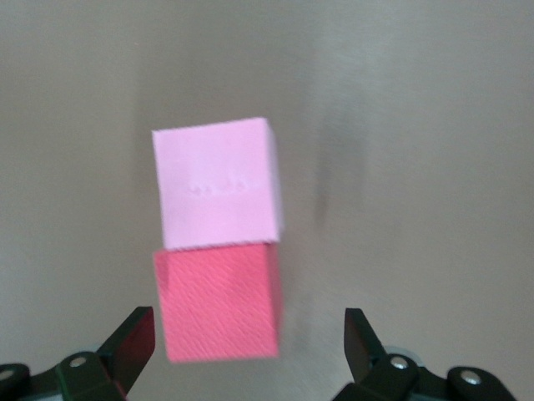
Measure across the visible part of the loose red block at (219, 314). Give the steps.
Physical size ≈ 6.0 cm
Opposite edges: (215, 248), (223, 359)
Size in the image = √((223 - 215)² + (359 - 248)²) = 111 px
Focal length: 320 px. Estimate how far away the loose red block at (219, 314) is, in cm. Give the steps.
Distance = focal length · physical size / size in the image = 320 · 6.0 / 111 = 17.3 cm
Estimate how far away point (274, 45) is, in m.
0.217
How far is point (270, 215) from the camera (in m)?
0.164
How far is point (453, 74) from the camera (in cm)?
21.0
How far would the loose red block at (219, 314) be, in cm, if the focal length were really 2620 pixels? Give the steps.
Distance = focal length · physical size / size in the image = 2620 · 6.0 / 111 = 141.6 cm
